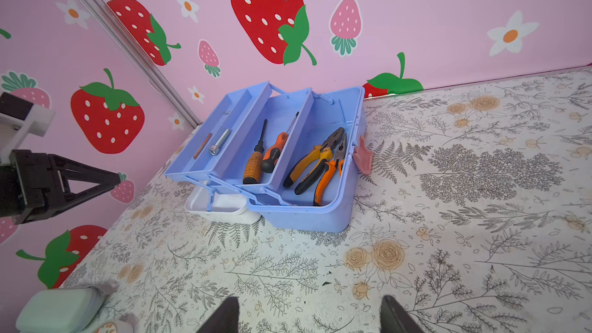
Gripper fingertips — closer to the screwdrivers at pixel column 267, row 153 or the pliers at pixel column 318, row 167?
the screwdrivers

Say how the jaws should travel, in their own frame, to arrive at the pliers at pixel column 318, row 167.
21 mm right; 67 mm down; 309 mm forward

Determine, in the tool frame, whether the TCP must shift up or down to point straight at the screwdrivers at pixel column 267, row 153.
down

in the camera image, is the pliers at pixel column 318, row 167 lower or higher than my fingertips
higher

